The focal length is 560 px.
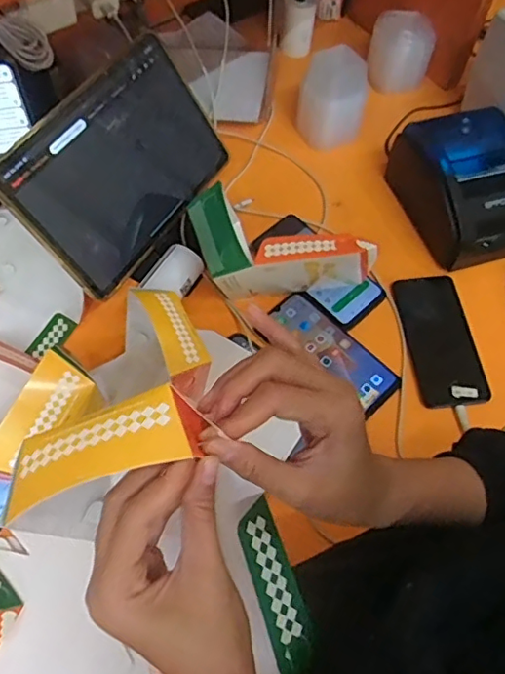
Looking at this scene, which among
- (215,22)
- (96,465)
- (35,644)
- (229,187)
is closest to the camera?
(96,465)

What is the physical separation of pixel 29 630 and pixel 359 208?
1.978 ft

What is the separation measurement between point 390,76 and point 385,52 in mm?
37

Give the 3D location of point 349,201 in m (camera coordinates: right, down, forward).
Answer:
(0.130, -0.182, 0.754)

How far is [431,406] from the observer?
60.5 cm

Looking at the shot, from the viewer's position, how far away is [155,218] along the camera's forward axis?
2.335 ft

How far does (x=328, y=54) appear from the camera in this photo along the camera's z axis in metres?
0.72

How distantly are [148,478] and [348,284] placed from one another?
45.0 cm

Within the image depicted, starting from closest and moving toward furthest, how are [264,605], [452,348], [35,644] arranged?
[264,605] < [35,644] < [452,348]

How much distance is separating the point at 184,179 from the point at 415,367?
356 millimetres

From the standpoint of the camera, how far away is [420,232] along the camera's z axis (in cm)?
71.5

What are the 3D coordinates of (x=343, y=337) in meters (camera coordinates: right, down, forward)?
(0.104, 0.000, 0.639)

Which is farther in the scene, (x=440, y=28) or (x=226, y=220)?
(x=440, y=28)

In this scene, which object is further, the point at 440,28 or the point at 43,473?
the point at 440,28

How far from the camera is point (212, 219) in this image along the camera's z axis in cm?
58.8

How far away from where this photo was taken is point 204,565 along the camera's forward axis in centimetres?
26.1

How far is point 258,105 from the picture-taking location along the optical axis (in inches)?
31.39

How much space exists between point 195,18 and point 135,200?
17.24 inches

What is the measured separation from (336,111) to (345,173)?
0.08m

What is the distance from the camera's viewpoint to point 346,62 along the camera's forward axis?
710 mm

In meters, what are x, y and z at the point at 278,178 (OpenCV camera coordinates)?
(0.036, -0.222, 0.787)

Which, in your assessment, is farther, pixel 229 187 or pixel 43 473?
pixel 229 187

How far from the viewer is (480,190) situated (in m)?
0.65
